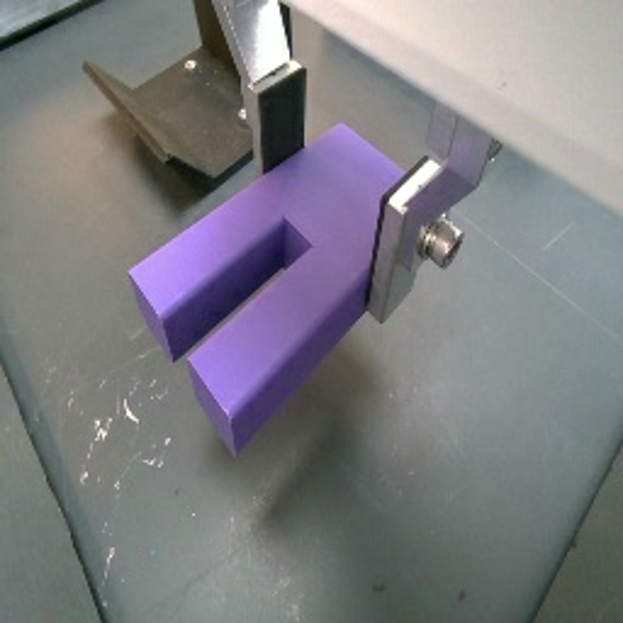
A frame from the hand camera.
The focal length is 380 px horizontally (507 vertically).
Query: hey which is further back, the spot at column 363, row 463 or the spot at column 332, row 312
Result: I think the spot at column 363, row 463.
Query: Determine whether the spot at column 293, row 419 or the spot at column 23, row 115 is closer to the camera.
Result: Should be the spot at column 293, row 419.
Query: If I'm looking through this camera, how far away is the spot at column 268, row 395?
Result: The depth is 118 millimeters.
Query: Figure out whether the spot at column 288, row 354 or the spot at column 453, row 575 is nearer the camera.
Result: It looks like the spot at column 288, row 354 is nearer.
Query: Kindly provide the distance between the spot at column 363, row 463 and the spot at column 23, row 115.
Result: The distance is about 350 millimeters.
Query: Using depth, how far is the spot at column 268, row 395 from the spot at column 453, row 575?
Result: I'd say 105 millimeters.
